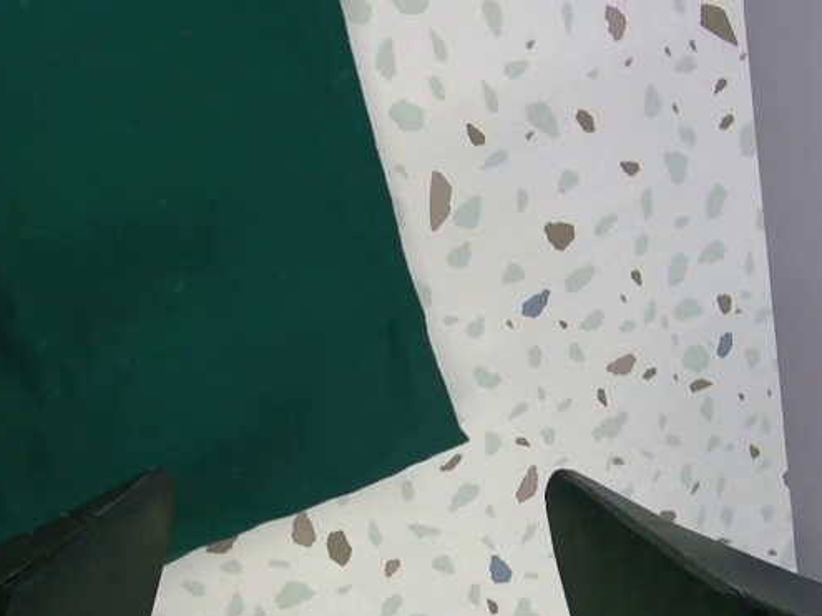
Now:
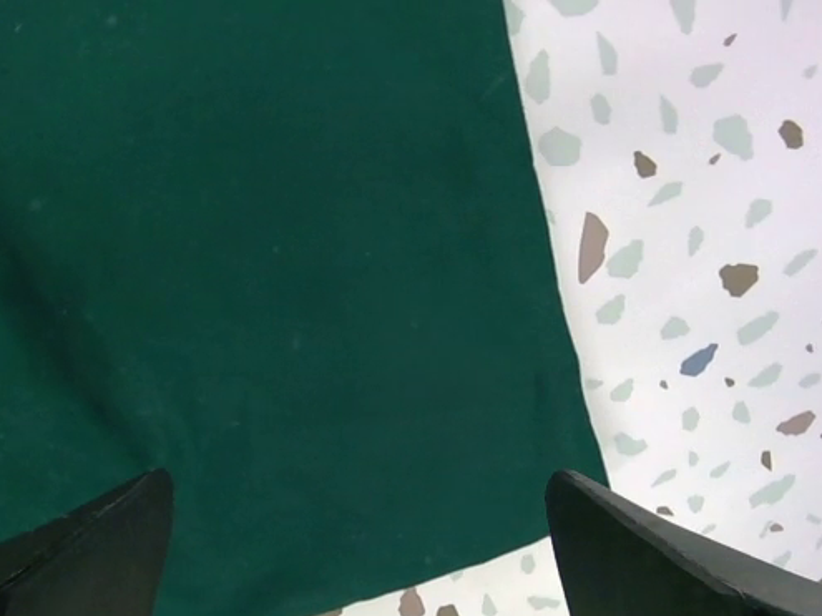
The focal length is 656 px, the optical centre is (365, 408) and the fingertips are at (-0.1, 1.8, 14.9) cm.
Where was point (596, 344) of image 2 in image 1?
[451, 284]
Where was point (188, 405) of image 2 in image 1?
[84, 339]
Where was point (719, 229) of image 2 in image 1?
[540, 193]
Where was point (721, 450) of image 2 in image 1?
[564, 386]
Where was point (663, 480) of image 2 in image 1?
[518, 412]
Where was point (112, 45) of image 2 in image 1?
[26, 27]
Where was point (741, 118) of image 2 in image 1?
[546, 105]
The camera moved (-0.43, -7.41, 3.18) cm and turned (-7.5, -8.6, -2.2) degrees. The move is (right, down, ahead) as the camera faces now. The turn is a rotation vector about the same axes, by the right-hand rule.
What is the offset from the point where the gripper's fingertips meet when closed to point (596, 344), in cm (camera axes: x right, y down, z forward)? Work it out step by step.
Match in image 1: (451, 284)
Lens distortion: small
With the camera's turn undone = (451, 284) rotated by (7.5, 8.6, 2.2) degrees = (566, 192)
Shift in y = 192 - 344 = -152 px
Pixels from centre = 192 - 408 = -216 px
Depth = (focal length · move down - pixels from centre · move ahead) / shift = (656 · (-7.41) - (-216) · 3.18) / (-152) = (-4860.96 - (-686.88)) / (-152) = -4174.08 / (-152) = 27.5 cm
Right of the camera = (x - centre x) · depth / focal length = (596 - 365) · 27.5 / 656 = 9.7 cm
Down from the camera = (y - centre y) · depth / focal length = (344 - 408) · 27.5 / 656 = -2.7 cm
From the fingertips = (right, down, depth) - fingertips = (9.7, -2.7, 27.5) - (-0.1, 1.8, 14.9) = (9.8, -4.5, 12.6) cm
Is that point where the fingertips would close? no
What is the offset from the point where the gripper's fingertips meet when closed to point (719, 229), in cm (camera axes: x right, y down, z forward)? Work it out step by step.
Match in image 1: (540, 193)
Lens distortion: small
With the camera's turn undone = (540, 193) rotated by (7.5, 8.6, 2.2) degrees = (675, 87)
Shift in y = 87 - 229 = -142 px
Pixels from centre = 87 - 408 = -321 px
Depth = (focal length · move down - pixels from centre · move ahead) / shift = (656 · (-7.41) - (-321) · 3.18) / (-142) = (-4860.96 - (-1020.78)) / (-142) = -3840.18 / (-142) = 27.0 cm
Right of the camera ≈ 14.8 cm
Down from the camera ≈ -7.5 cm
From the fingertips = (right, down, depth) - fingertips = (14.8, -7.5, 27.0) - (-0.1, 1.8, 14.9) = (14.9, -9.3, 12.1) cm
Is that point where the fingertips would close? no
